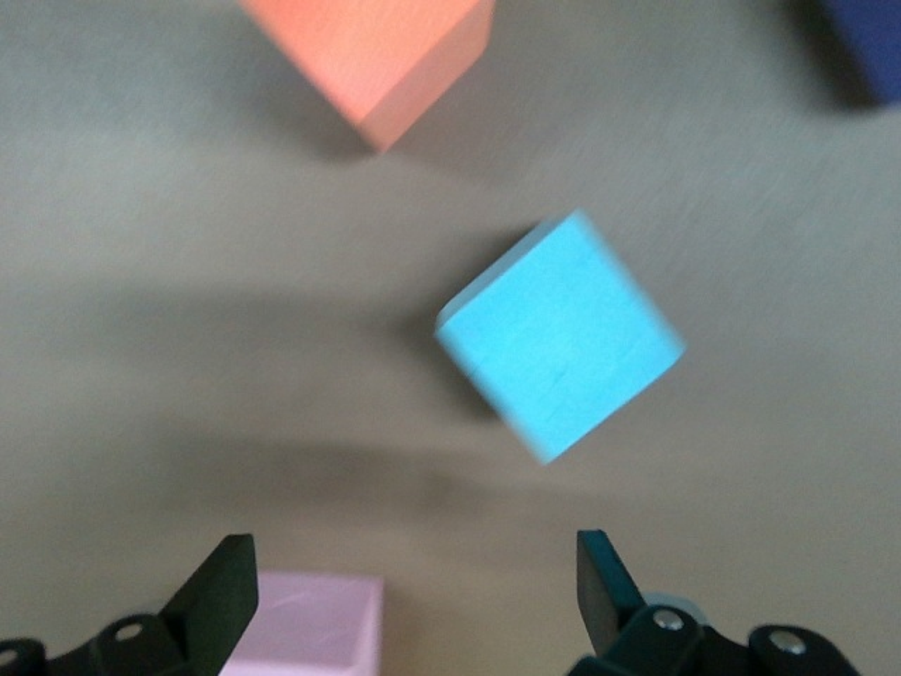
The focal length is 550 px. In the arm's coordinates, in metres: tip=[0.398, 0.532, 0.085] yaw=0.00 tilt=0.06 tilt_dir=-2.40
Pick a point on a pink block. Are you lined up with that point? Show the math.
Pink block: pixel (317, 623)
Spot straight below the gripper: (437, 439)
Gap right in the picture ≈ -0.051 m
Gap up in the picture ≈ -0.072 m
Picture right, in the arm's axes = (cos(yaw), sin(yaw)) = (cos(0.00), sin(0.00)) = (1.000, 0.000)
Picture up, in the arm's axes = (-sin(yaw), cos(yaw)) = (0.000, 1.000)
Move = gap right * picture right + gap up * picture up = -0.051 * (1.000, 0.000) + (-0.072) * (0.000, 1.000) = (-0.051, -0.072) m
Goal = tip + move = (0.398, 0.532) + (-0.051, -0.072) = (0.347, 0.460) m
Length of the move = sqrt((-0.051)^2 + (-0.072)^2) = 0.088 m
Lined up (within 0.02 m)? 0.088 >= 0.02, so no
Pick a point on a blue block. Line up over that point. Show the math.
Blue block: pixel (558, 337)
Spot straight below the gripper: (437, 439)
Gap right in the picture ≈ 0.045 m
Gap up in the picture ≈ 0.056 m
Picture right, in the arm's axes = (cos(yaw), sin(yaw)) = (cos(0.00), sin(0.00)) = (1.000, 0.000)
Picture up, in the arm's axes = (-sin(yaw), cos(yaw)) = (0.000, 1.000)
Move = gap right * picture right + gap up * picture up = 0.045 * (1.000, 0.000) + 0.056 * (0.000, 1.000) = (0.045, 0.056) m
Goal = tip + move = (0.398, 0.532) + (0.045, 0.056) = (0.443, 0.588) m
Length of the move = sqrt(0.045^2 + 0.056^2) = 0.072 m
Lined up before moving (within 0.02 m)? 0.072 >= 0.02, so no
